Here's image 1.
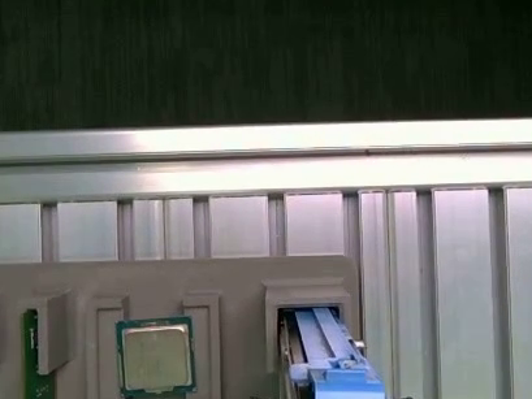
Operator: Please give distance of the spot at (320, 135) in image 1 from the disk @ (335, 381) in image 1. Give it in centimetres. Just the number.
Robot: 16.8
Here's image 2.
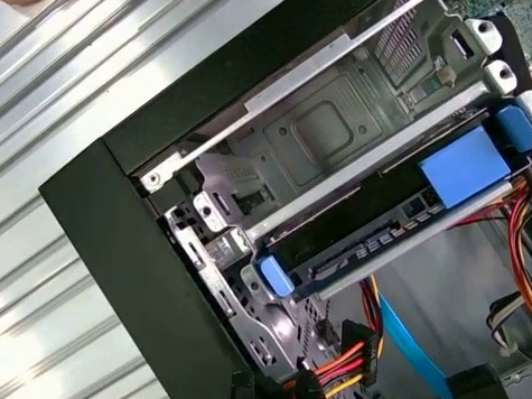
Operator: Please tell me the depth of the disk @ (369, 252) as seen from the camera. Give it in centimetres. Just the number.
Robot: 18.0
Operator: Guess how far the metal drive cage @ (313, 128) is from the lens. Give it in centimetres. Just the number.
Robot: 32.5
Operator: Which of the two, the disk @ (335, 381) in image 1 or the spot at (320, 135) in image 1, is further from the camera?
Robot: spot at (320, 135) in image 1
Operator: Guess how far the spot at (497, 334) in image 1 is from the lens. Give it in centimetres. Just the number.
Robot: 26.7
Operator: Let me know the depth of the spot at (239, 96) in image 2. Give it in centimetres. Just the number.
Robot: 16.0
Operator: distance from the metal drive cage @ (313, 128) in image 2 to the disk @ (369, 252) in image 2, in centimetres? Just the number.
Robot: 16.2
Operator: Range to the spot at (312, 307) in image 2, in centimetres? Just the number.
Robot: 31.1
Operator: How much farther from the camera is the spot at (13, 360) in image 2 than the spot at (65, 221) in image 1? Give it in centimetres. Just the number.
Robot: 10.3
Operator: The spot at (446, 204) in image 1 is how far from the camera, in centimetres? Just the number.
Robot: 27.0
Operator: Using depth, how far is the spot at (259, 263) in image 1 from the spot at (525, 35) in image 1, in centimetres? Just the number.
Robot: 105.5
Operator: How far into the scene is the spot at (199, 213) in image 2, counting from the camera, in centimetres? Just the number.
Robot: 18.1
